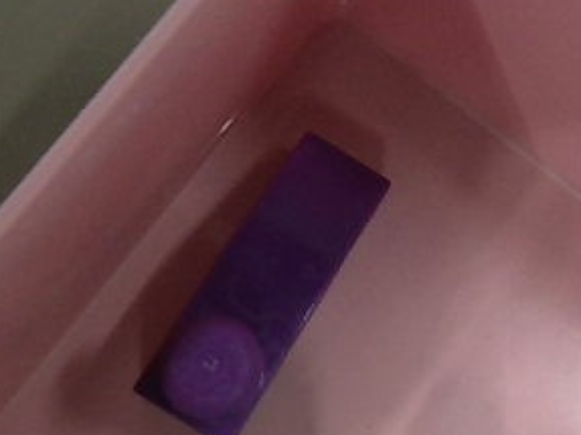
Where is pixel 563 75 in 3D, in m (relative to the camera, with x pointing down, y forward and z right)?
(-0.041, 0.269, 0.079)

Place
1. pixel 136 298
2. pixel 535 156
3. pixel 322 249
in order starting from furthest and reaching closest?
pixel 535 156, pixel 136 298, pixel 322 249

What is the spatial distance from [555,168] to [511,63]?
49mm

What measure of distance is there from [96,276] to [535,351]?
142 millimetres

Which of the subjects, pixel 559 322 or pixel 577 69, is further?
pixel 559 322

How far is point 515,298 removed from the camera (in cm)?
30.5

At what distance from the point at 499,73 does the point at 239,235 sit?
3.77 inches

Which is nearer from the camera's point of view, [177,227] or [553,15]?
[553,15]

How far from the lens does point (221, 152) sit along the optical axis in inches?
12.12

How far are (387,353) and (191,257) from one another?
7.0 cm

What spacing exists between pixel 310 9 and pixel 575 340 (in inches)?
5.44

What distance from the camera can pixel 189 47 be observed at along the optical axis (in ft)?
0.74

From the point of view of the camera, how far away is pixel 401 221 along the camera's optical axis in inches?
12.12

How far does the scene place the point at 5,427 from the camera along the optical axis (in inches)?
11.12

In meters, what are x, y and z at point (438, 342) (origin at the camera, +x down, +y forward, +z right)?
(0.041, 0.300, 0.048)

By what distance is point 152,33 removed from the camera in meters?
0.21

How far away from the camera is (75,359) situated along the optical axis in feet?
0.95

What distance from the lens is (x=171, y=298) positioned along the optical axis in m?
0.30

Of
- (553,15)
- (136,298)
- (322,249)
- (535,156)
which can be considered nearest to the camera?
(553,15)

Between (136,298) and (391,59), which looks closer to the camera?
(136,298)

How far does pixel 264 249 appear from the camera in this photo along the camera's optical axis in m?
0.27

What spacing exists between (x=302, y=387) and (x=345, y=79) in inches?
4.08

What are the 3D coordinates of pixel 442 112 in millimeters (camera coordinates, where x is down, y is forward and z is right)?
(-36, 318, 52)
